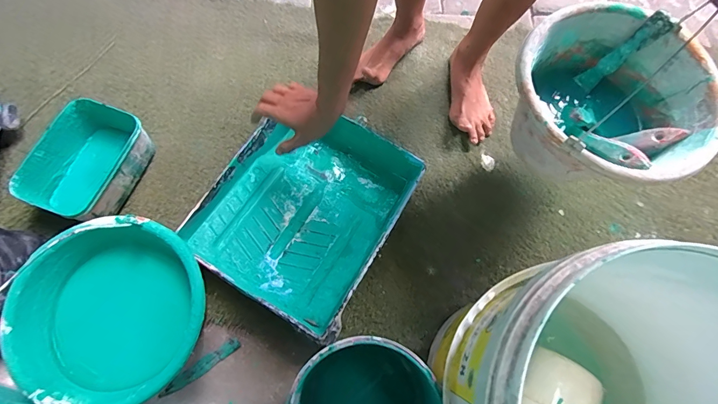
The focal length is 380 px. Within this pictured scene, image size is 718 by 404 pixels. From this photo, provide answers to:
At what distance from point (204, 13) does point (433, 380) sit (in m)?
0.874

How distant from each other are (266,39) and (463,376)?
2.531 feet

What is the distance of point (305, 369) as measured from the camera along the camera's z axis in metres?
0.431

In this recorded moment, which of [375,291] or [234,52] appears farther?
[234,52]

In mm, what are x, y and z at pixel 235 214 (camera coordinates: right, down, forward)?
(-214, 22, 651)

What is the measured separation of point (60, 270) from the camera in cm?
52.7

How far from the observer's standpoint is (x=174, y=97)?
2.494 ft

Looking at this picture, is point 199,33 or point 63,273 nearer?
point 63,273

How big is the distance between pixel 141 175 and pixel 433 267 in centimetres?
55.8

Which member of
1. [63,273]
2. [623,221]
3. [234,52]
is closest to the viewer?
[63,273]

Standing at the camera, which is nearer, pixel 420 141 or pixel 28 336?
pixel 28 336

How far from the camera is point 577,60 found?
1.915ft

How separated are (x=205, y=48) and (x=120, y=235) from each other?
45.8cm

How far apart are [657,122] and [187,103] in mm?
809

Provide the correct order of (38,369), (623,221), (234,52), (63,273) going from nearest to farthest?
(38,369) → (63,273) → (623,221) → (234,52)

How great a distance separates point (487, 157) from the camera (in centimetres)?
74.1

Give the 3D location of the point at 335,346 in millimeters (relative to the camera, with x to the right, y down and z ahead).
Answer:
(-28, 167, 436)

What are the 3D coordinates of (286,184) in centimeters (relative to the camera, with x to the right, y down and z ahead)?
(-13.0, -3.1, 67.5)

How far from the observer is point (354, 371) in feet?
2.059

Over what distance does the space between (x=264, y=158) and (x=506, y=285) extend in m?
0.467

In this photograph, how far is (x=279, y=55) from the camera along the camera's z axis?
2.707ft

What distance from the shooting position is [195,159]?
71.9cm

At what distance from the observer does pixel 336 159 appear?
0.724m
